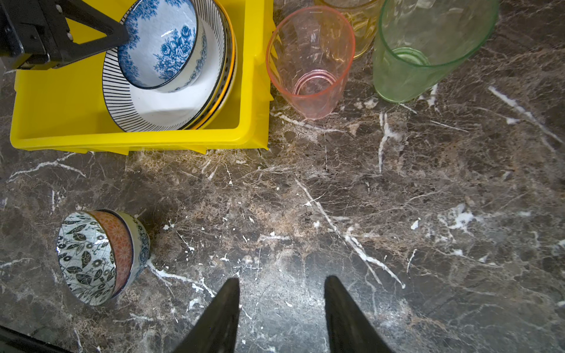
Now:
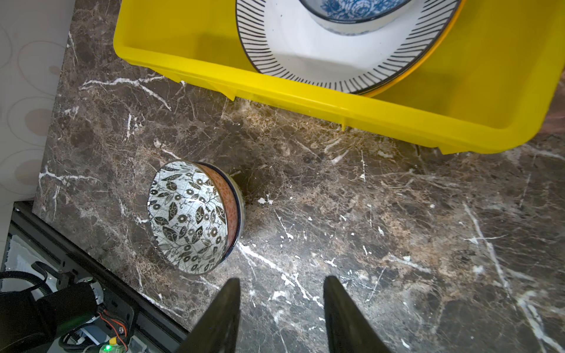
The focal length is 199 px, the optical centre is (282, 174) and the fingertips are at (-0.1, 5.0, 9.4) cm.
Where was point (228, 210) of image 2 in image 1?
[114, 239]
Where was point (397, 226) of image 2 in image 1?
[260, 212]
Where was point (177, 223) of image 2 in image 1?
[92, 268]
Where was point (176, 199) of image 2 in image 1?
[88, 248]
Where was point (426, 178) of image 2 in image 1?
[269, 169]
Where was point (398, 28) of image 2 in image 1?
[211, 77]
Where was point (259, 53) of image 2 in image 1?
[127, 117]
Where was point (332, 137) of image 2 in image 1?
[205, 160]
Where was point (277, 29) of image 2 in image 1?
[140, 97]
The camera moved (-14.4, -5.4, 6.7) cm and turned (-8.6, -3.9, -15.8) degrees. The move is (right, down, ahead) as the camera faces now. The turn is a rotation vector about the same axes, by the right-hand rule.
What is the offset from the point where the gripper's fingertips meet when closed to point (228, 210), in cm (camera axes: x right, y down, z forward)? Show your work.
In image 1: (114, 239)
Lens distortion: small
Corrected for the turn = (114, 239) rotated by (8.6, 3.9, 15.8) degrees = (132, 163)
Disparity in x = 132 - 228 = -96 px
Pixels from centre = 132 - 282 = -150 px
Depth = (focal length * move right - pixels from centre * move ahead) / disparity = (199 * (-14.4) - (-150) * 6.7) / (-96) = (-2865.6 - (-1005)) / (-96) = -1860.6 / (-96) = 19.4 cm
Right of the camera: about -5.3 cm
Down from the camera: about 3.3 cm
Offset = (right, down, depth) - fingertips = (-5.3, 3.3, 19.4) - (-0.1, 5.0, 9.4) = (-5.2, -1.7, 10.0) cm
Between the fingers? no
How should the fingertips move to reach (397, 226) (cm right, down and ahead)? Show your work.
In image 1: (260, 212)
Lens distortion: small
Corrected for the turn = (260, 212) rotated by (8.6, 3.9, 15.8) degrees = (268, 177)
Disparity in x = 268 - 397 = -129 px
Pixels from centre = 268 - 282 = -14 px
Depth = (focal length * move right - pixels from centre * move ahead) / disparity = (199 * (-14.4) - (-14) * 6.7) / (-129) = (-2865.6 - (-93.8)) / (-129) = -2771.8 / (-129) = 21.5 cm
Right of the camera: about 12.4 cm
Down from the camera: about 5.3 cm
Offset = (right, down, depth) - fingertips = (12.4, 5.3, 21.5) - (-0.1, 5.0, 9.4) = (12.5, 0.3, 12.1) cm
Between the fingers? no
